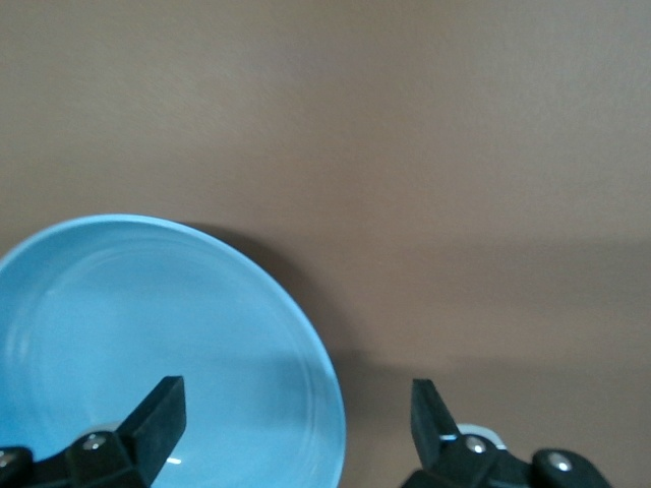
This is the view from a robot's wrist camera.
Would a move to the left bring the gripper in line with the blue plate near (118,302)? yes
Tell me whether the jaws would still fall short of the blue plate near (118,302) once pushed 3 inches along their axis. no
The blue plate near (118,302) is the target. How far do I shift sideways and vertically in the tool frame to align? 3.9 inches to the left / 1.0 inches up
